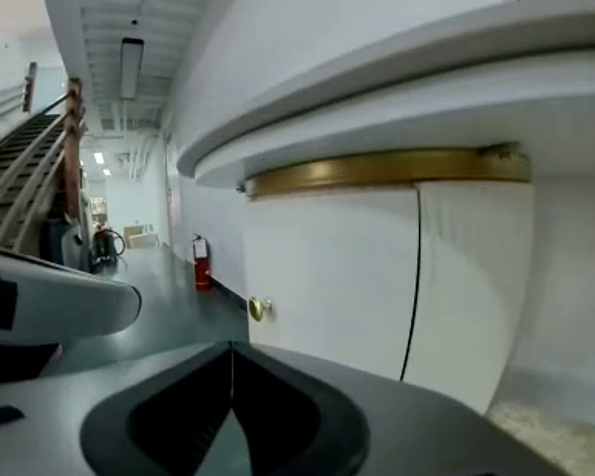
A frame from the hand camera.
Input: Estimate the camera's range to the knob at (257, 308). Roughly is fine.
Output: Around 0.23 metres
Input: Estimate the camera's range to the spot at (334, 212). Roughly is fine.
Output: Around 0.18 metres
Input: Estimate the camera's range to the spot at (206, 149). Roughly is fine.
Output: Around 0.17 metres
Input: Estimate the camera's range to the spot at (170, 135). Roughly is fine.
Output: Around 2.83 metres
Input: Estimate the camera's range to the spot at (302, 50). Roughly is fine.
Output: Around 0.82 metres
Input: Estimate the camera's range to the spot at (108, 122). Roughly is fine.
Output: Around 3.18 metres
